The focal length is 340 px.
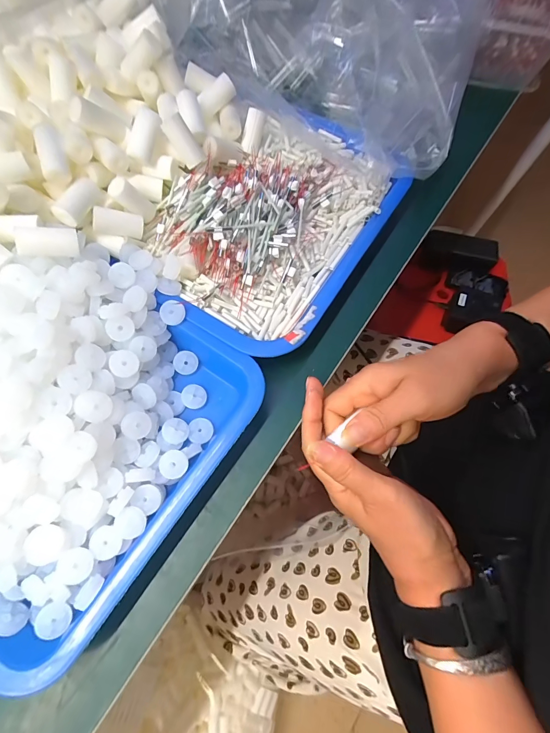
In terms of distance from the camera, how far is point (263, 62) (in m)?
0.40

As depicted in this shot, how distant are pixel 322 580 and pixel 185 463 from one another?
0.28 meters

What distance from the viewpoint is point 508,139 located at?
1182 mm

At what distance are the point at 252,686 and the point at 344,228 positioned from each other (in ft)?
2.75

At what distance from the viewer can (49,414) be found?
0.23 metres

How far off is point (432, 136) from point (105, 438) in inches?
16.97

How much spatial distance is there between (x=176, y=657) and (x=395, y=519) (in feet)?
2.24

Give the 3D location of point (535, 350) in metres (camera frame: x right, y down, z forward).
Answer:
(0.204, -0.012, 0.270)

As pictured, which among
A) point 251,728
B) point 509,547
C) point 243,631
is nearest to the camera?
point 509,547

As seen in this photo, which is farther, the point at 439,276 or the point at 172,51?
the point at 439,276

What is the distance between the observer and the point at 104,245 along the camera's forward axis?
0.31 m

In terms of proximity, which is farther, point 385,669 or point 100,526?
point 385,669

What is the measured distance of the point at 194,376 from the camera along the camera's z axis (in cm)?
30.9

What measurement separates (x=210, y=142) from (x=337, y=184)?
0.436 ft

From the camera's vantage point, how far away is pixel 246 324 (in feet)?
1.03

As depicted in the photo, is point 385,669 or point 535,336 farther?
point 385,669

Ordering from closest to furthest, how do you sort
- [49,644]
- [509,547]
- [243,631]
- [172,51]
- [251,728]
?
[49,644], [509,547], [172,51], [243,631], [251,728]

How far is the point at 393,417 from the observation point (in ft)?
0.80

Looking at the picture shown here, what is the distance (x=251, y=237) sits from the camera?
0.32 meters

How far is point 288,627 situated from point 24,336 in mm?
433

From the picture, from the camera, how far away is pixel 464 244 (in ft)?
2.07

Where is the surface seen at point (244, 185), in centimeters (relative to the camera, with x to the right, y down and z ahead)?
(-2.9, -17.3, 32.7)

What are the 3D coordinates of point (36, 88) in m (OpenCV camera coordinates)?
(-0.217, -0.253, 0.313)
